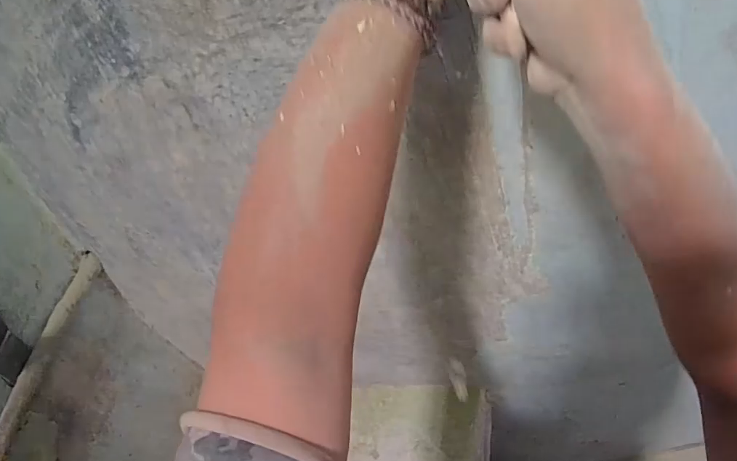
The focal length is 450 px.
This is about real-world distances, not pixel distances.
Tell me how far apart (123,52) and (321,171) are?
304 millimetres

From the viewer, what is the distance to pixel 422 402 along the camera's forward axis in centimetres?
74.6

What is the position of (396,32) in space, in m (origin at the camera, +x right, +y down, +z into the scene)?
(0.012, -0.094, 0.199)

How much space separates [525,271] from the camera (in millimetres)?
477

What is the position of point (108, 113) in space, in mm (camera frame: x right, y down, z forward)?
(-292, -118, 422)

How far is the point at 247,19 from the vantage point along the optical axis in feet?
1.040

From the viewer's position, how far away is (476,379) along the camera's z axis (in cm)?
70.3

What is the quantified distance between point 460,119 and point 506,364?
451 mm

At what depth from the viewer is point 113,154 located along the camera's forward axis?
1.543 feet

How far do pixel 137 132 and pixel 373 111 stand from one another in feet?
1.136

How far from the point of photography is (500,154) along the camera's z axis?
370 millimetres

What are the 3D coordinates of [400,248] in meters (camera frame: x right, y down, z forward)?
(0.034, 0.019, 0.484)

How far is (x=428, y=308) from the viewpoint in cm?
56.3

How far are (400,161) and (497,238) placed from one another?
13.6cm

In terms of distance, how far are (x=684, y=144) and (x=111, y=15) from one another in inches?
17.42

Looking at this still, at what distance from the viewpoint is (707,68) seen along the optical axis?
0.844 ft

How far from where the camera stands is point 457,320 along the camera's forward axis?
576 mm
